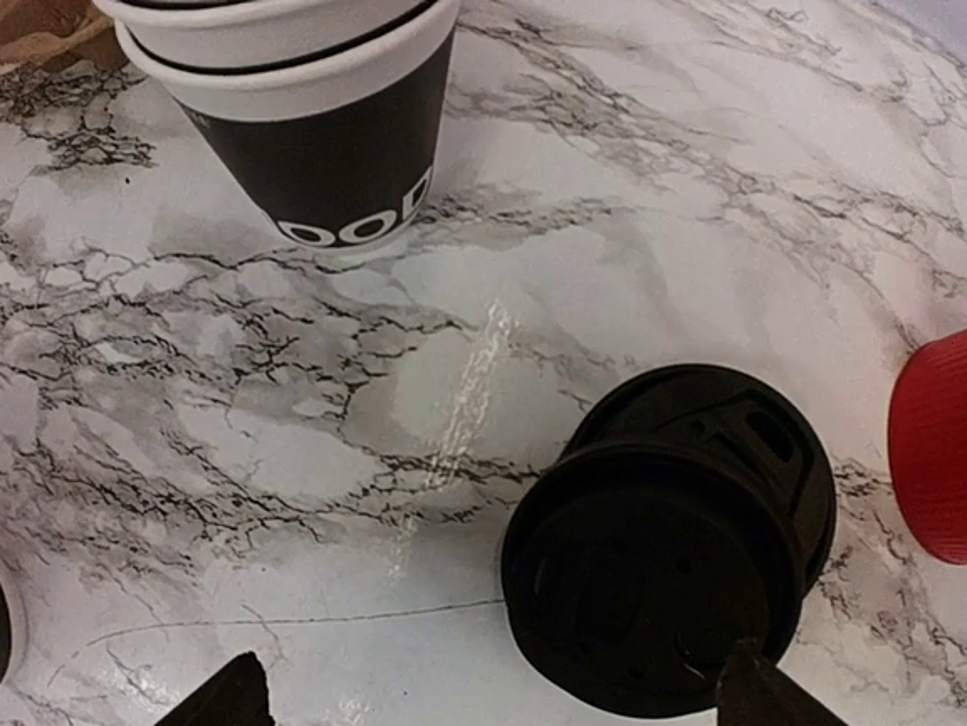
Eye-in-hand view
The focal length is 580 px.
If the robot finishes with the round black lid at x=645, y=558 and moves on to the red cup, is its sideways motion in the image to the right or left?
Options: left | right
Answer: right
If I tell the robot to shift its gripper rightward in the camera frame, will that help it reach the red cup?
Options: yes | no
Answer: yes
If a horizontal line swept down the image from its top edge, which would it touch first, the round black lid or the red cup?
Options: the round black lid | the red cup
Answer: the red cup
